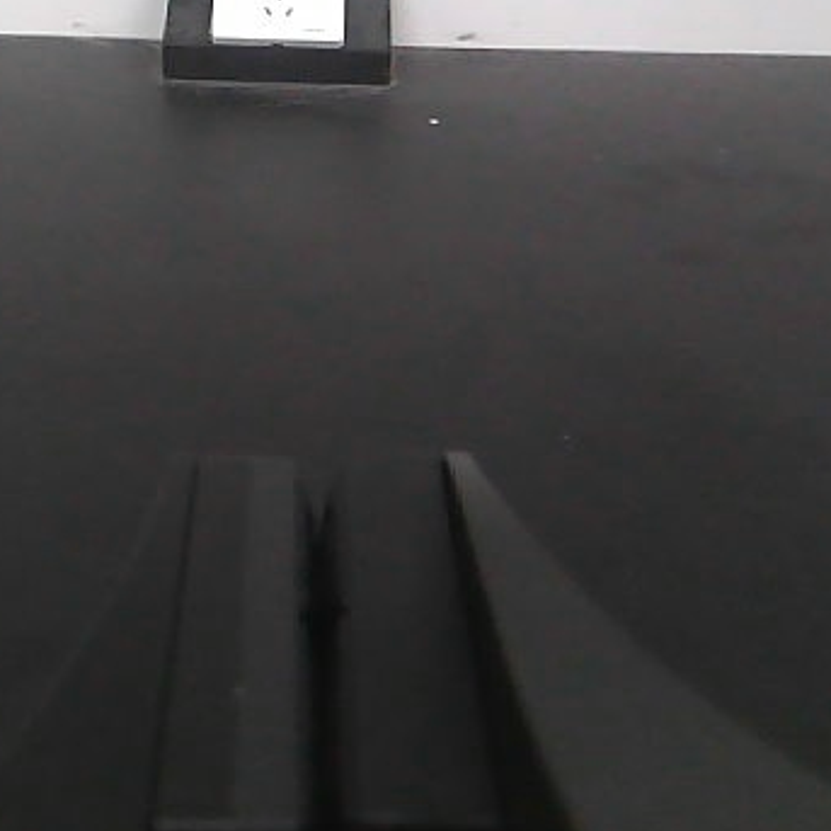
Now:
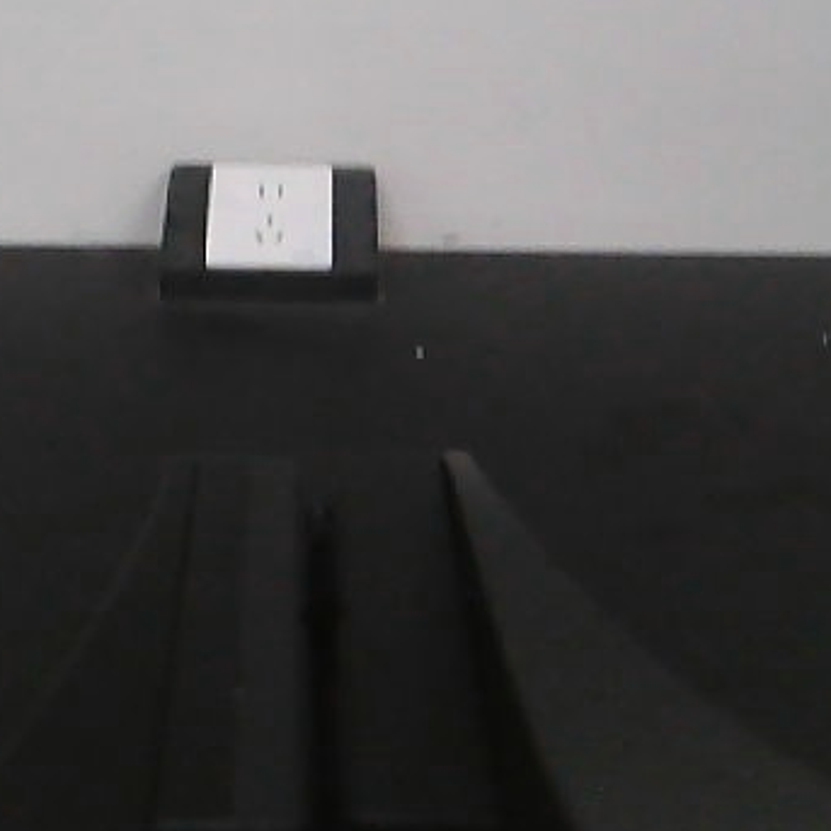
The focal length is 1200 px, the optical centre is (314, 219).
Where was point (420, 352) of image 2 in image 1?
[435, 120]
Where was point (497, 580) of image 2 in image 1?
on the gripper
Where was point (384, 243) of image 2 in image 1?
[396, 38]
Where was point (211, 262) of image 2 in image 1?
[218, 37]
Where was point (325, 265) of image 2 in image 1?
[336, 41]
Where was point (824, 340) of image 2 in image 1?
out of view
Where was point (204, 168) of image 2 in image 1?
out of view
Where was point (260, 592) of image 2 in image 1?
on the gripper
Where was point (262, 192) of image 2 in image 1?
out of view
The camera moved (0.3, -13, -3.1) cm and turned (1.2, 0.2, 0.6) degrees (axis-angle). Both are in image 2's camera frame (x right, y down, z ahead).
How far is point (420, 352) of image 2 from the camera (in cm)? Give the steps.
Same point in image 1: (435, 120)
Lens distortion: small
With the camera's turn undone = (435, 120) rotated by (-1.2, -0.2, -0.6) degrees = (430, 144)
Parallax in y = 144 − 352 = -208 px
Pixels from centre = 144 − 219 = -75 px
Depth = (focal length × move down − pixels from centre × move ahead) / parallax = (1200 × (-13) − (-75) × (-3.1)) / (-208) = (-15600 − 232.5) / (-208) = -15832.5 / (-208) = 76.1 cm
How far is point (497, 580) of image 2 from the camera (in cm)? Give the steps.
Same point in image 1: it moves with the camera, so can't triangulate
Depth ≈ 9.4 cm
